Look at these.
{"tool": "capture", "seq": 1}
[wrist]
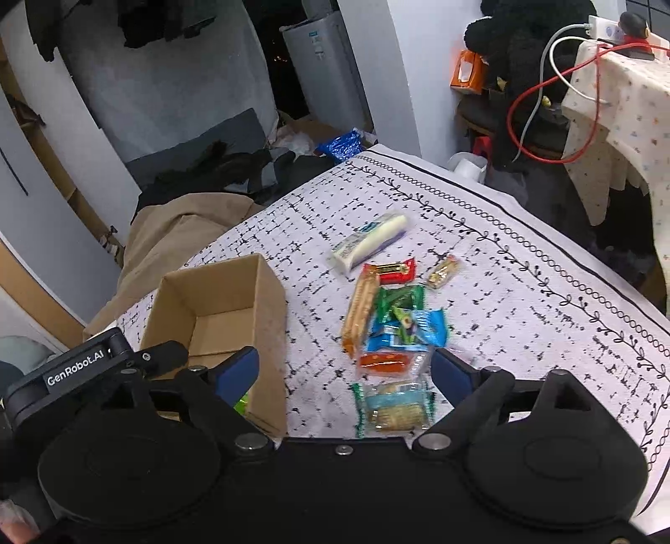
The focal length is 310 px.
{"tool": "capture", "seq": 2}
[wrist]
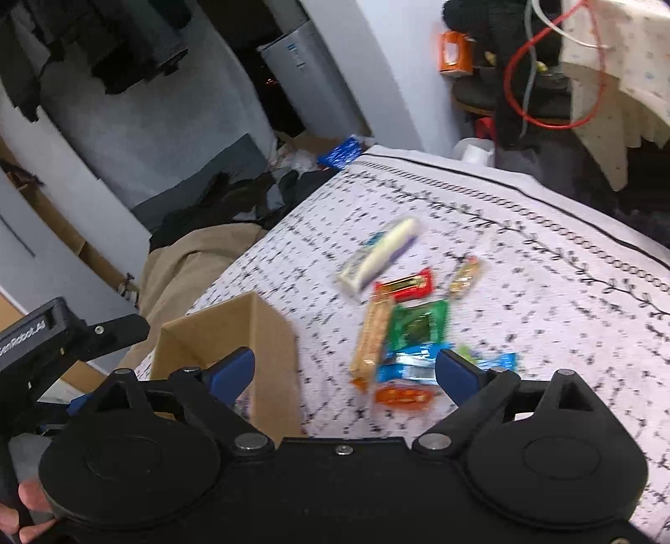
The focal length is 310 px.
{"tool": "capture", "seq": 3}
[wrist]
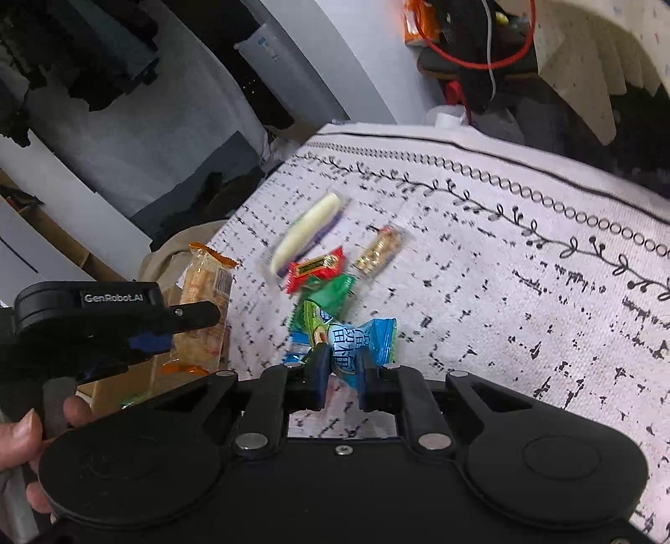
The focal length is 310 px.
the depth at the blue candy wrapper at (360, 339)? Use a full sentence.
The blue candy wrapper at (360, 339) lies at roughly 5.5 inches from the camera.
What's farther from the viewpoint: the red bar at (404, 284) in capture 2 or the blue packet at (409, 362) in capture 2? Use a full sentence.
Of the red bar at (404, 284) in capture 2 and the blue packet at (409, 362) in capture 2, the one with the larger depth is the red bar.
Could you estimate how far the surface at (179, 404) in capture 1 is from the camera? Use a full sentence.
The camera is separated from the surface at (179, 404) in capture 1 by 2.9 inches.
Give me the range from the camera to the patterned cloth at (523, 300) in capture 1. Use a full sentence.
The range from the camera to the patterned cloth at (523, 300) in capture 1 is 12.8 inches.
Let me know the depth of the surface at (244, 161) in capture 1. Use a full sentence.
The camera depth at the surface at (244, 161) in capture 1 is 58.9 inches.
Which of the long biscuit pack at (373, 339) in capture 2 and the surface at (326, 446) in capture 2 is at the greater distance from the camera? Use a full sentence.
Checking the long biscuit pack at (373, 339) in capture 2 against the surface at (326, 446) in capture 2, the farther from the camera turns out to be the long biscuit pack at (373, 339) in capture 2.
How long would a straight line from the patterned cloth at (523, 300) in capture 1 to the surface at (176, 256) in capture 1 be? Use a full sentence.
The patterned cloth at (523, 300) in capture 1 and the surface at (176, 256) in capture 1 are 28.3 inches apart.
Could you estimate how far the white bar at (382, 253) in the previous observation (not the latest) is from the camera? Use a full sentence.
The camera depth at the white bar at (382, 253) in the previous observation (not the latest) is 14.6 inches.
